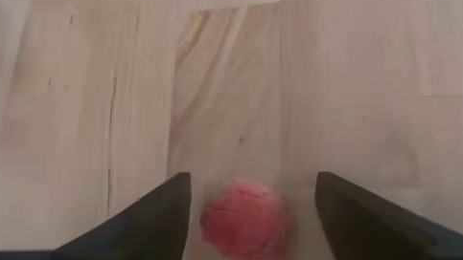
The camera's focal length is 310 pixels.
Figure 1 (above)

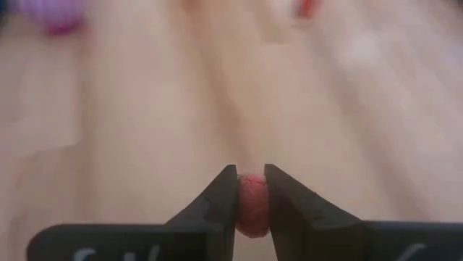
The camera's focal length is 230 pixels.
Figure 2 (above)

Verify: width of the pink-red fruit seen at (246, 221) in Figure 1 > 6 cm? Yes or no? No
